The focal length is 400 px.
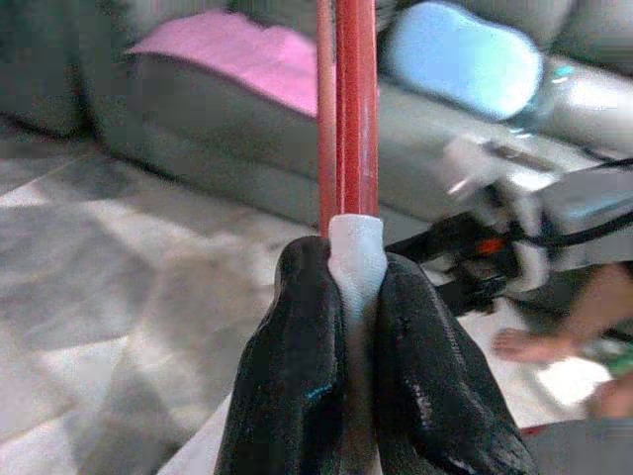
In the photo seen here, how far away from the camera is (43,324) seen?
833 millimetres

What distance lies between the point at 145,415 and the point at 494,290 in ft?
2.464

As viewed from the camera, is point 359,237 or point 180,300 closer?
point 359,237

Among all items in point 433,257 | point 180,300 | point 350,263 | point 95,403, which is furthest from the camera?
point 180,300

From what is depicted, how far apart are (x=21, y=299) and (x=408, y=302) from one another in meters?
1.033

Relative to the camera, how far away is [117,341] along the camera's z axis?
2.778 ft

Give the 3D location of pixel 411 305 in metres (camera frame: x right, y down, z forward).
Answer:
(0.016, 0.012, 0.068)

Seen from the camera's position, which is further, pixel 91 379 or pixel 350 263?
pixel 91 379

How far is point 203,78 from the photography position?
899mm

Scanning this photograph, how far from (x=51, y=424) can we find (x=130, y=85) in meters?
0.765

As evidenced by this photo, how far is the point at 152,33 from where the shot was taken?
923mm

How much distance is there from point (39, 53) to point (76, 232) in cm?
46.3

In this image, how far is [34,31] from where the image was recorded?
965 mm

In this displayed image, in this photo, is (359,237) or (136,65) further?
(136,65)

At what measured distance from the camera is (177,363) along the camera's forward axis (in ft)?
2.788

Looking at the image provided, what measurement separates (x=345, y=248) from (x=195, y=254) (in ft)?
3.350

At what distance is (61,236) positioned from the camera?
96.9cm

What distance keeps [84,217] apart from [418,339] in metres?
1.151

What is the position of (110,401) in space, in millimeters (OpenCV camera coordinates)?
(-409, 324, 770)

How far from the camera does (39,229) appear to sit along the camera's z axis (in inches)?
37.95

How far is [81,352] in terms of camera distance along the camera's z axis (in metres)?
0.816

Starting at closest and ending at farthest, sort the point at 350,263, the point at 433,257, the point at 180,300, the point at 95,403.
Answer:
the point at 350,263, the point at 433,257, the point at 95,403, the point at 180,300

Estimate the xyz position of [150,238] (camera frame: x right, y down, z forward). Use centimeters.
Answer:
(-44.2, 0.9, 103.8)
